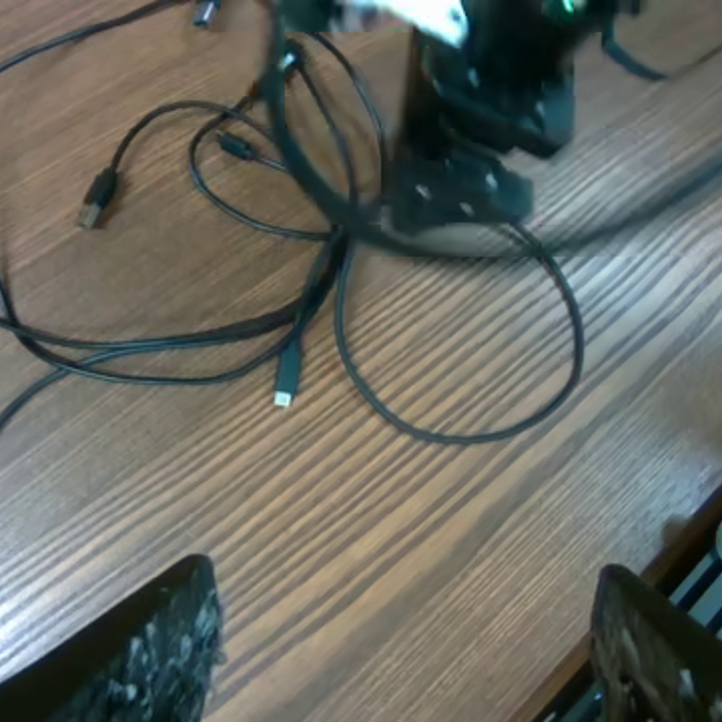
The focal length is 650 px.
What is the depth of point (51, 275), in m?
0.334
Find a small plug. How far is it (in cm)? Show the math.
Location: (99, 197)
Edge pixels: (83, 227), (111, 170)
Span in the image = √((111 − 83)² + (227 − 170)²) = 64 px
Actual span ≈ 3.4 cm
Distance = focal length × actual span ÷ span in the image = 650 × 3.4 ÷ 64 = 34.5 cm
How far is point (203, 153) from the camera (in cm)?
36.6
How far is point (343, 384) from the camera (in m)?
0.355
